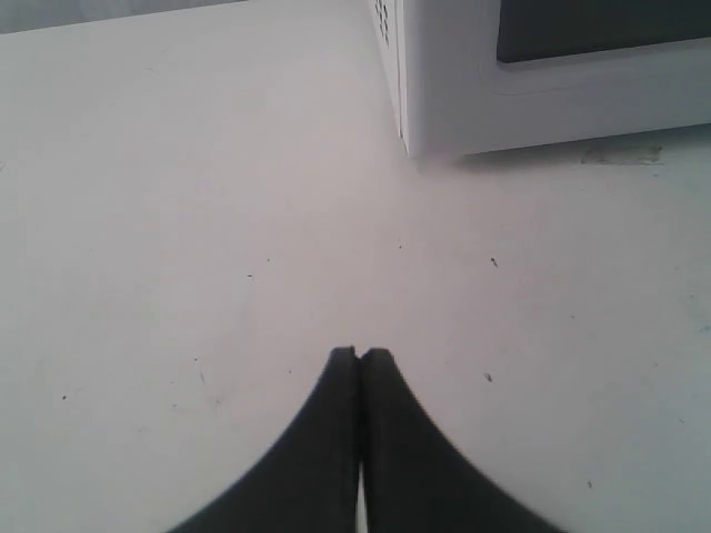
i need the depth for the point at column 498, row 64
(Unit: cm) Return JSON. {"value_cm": 31.8}
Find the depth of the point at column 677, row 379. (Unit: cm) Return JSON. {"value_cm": 24.9}
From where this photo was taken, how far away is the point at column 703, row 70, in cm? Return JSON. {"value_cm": 33.1}
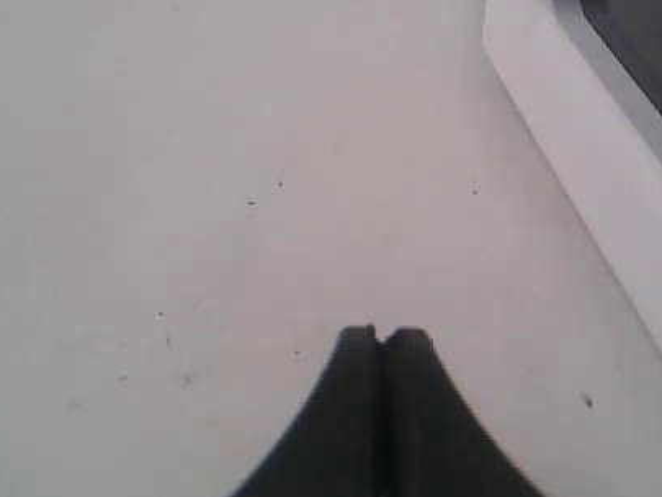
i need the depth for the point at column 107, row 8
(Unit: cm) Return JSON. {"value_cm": 42.8}
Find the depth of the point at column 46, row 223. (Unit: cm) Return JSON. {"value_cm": 32.2}
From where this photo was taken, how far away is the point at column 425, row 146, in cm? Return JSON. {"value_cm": 34.7}
